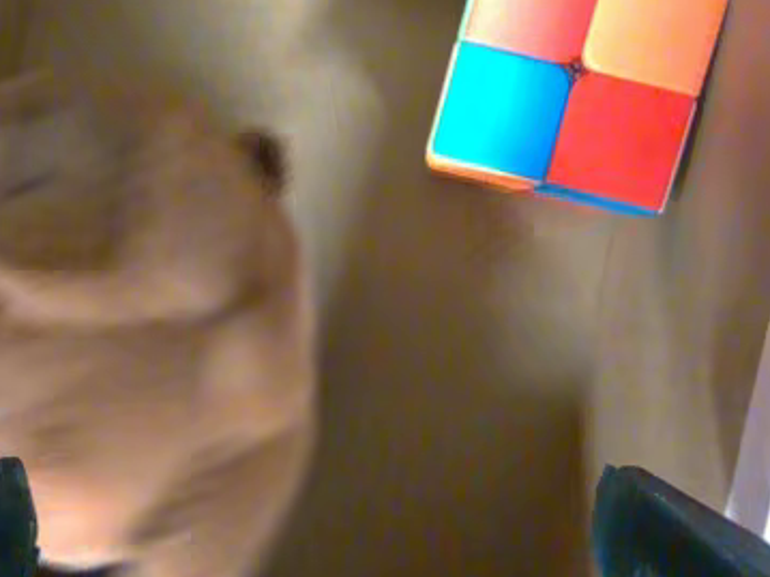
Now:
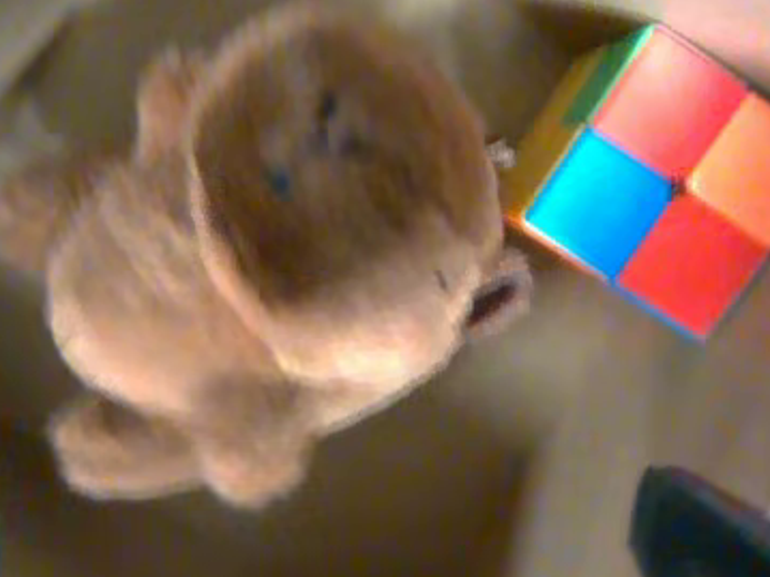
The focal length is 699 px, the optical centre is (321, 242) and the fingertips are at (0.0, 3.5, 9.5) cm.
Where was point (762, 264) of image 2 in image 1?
[694, 113]
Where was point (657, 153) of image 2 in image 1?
[539, 42]
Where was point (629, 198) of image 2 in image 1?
[528, 96]
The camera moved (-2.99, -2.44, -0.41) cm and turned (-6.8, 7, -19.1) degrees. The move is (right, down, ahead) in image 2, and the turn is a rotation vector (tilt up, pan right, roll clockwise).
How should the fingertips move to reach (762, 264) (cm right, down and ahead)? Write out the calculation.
Same point in image 1: (694, 113)
Lens distortion: small
Without the rotation = (694, 113) rotated by (6.8, -7, 19.1) degrees = (631, 149)
Parallax in x = 631 - 762 = -131 px
Pixels from centre = 631 - 321 = 310 px
Depth = (focal length * move right - pixels from centre * move ahead) / parallax = (699 * (-2.99) - 310 * (-0.41)) / (-131) = (-2090.01 - (-127.1)) / (-131) = -1962.91 / (-131) = 15.0 cm
Right of the camera = (x - centre x) * depth / focal length = (762 - 321) * 15.0 / 699 = 9.5 cm
Down from the camera = (y - centre y) * depth / focal length = (264 - 242) * 15.0 / 699 = 0.5 cm
From the fingertips = (right, down, depth) - fingertips = (9.5, 0.5, 15.0) - (0.0, 3.5, 9.5) = (9.5, -3.0, 5.5) cm
Between the fingers? no
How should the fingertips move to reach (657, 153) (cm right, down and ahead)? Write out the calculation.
Same point in image 1: (539, 42)
Lens distortion: small
Without the rotation = (539, 42) rotated by (6.8, -7, 19.1) degrees = (522, 29)
Parallax in x = 522 - 657 = -135 px
Pixels from centre = 522 - 321 = 201 px
Depth = (focal length * move right - pixels from centre * move ahead) / parallax = (699 * (-2.99) - 201 * (-0.41)) / (-135) = (-2090.01 - (-82.41)) / (-135) = -2007.6 / (-135) = 14.9 cm
Right of the camera = (x - centre x) * depth / focal length = (657 - 321) * 14.9 / 699 = 7.2 cm
Down from the camera = (y - centre y) * depth / focal length = (153 - 242) * 14.9 / 699 = -1.9 cm
From the fingertips = (right, down, depth) - fingertips = (7.2, -1.9, 14.9) - (0.0, 3.5, 9.5) = (7.2, -5.4, 5.4) cm
Between the fingers? no
